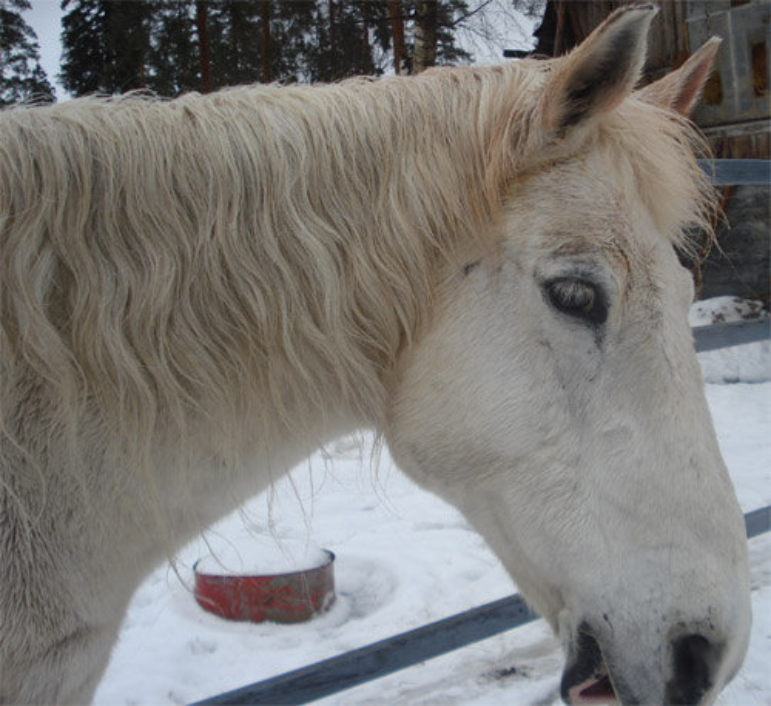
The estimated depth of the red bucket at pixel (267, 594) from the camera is three hundred ninety-one centimetres.
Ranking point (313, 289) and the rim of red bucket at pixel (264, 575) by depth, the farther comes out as the rim of red bucket at pixel (264, 575).
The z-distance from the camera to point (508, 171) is two hundred thirty-two centimetres.
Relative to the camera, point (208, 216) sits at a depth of two hundred twenty-four centimetres.
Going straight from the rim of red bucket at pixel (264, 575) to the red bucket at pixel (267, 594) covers eight centimetres.
